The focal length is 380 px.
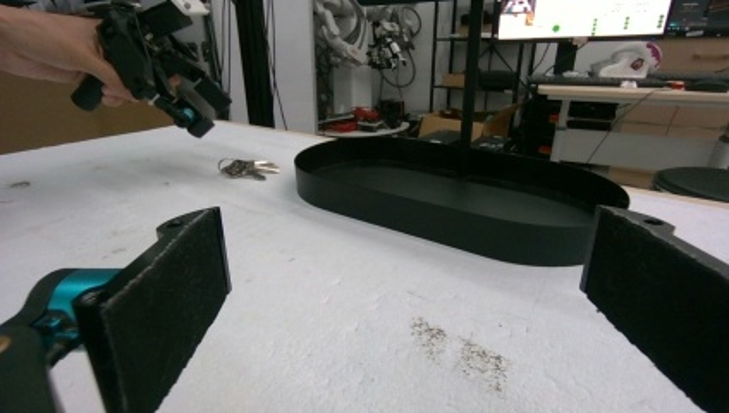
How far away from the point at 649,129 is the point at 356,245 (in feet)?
6.611

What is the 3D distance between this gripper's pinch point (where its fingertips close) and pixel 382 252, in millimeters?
154

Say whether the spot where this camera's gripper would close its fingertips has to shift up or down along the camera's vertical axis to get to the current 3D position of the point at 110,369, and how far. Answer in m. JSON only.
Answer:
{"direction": "down", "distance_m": 0.017}

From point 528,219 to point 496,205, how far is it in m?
0.035

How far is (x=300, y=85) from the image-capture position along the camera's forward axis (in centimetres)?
254.6

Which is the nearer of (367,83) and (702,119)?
(702,119)

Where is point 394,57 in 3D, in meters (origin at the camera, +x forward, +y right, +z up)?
(2.981, 0.242, 1.182)

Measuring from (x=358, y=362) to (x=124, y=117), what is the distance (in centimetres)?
205.5

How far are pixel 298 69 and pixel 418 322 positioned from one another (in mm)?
2547

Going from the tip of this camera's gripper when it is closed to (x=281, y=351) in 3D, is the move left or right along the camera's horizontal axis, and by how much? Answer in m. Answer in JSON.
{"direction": "left", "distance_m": 0.049}

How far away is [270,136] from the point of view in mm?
591

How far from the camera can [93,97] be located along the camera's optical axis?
0.365 meters

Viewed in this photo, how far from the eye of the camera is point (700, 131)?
5.295ft

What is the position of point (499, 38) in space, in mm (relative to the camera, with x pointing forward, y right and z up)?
(1608, 584, 722)

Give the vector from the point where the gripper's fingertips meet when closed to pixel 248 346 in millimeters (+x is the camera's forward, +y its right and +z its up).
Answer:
(70, -66, -63)

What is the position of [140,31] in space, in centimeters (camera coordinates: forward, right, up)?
(35.1, -21.2, 16.5)

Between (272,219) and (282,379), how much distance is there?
6.63 inches

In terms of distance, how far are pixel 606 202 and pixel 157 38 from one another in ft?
1.456

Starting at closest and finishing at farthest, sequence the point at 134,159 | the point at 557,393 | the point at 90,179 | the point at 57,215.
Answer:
the point at 557,393
the point at 57,215
the point at 90,179
the point at 134,159

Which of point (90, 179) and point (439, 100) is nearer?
point (90, 179)

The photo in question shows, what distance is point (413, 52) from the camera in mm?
3444

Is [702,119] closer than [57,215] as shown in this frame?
No

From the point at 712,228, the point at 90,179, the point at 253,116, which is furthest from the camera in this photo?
the point at 253,116

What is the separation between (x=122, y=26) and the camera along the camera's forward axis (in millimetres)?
336

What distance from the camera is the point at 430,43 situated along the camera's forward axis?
3348 millimetres

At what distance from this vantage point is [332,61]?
2.958 metres

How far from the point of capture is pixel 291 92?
2524 mm
